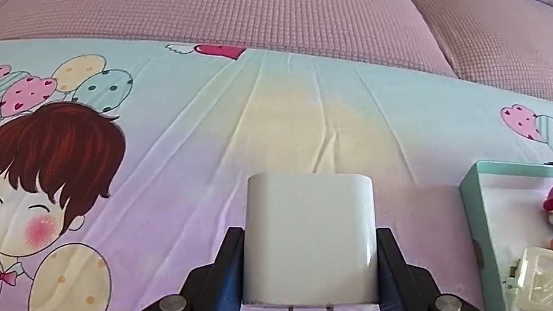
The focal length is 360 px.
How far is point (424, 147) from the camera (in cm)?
29.0
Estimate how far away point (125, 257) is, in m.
0.192
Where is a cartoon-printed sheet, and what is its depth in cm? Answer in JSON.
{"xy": [35, 181], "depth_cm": 20.6}
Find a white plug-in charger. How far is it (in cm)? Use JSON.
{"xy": [308, 241], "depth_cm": 10.1}
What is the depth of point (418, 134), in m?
0.300
